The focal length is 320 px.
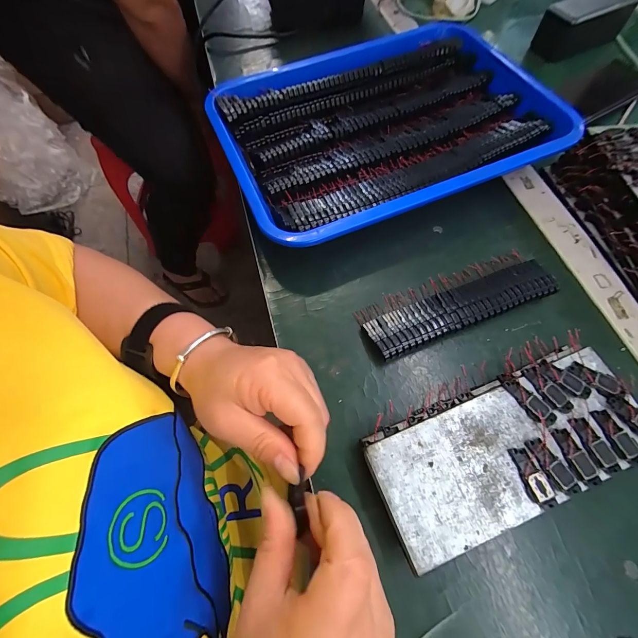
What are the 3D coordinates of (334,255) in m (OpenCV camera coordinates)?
(0.015, -0.065, 0.328)

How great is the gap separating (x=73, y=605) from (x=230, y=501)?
0.124 metres

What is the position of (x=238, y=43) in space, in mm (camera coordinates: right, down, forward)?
(-129, -441, 516)

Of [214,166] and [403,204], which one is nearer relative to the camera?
[403,204]

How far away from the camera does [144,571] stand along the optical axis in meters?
0.176

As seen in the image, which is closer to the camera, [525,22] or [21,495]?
[21,495]

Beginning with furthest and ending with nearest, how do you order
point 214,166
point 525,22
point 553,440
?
1. point 214,166
2. point 525,22
3. point 553,440

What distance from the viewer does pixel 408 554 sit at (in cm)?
20.2

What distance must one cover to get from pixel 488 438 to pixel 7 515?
276 mm

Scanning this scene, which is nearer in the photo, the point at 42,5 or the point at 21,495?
the point at 21,495

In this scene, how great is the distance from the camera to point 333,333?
295mm

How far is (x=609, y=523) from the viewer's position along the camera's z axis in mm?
231

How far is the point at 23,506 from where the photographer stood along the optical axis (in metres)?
0.154

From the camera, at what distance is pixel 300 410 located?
18.4 centimetres

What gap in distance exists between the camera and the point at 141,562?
17.7 centimetres

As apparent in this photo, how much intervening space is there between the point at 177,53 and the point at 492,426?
0.911 meters

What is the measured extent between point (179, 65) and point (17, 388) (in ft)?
2.759

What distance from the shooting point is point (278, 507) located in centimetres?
17.7

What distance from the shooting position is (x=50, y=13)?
65.0cm

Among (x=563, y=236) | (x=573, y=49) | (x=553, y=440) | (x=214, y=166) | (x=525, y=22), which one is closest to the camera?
(x=553, y=440)

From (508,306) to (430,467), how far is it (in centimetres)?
15.8

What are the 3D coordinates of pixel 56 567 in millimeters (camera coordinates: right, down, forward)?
(-127, 120, 155)

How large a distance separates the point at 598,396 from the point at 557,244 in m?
0.167
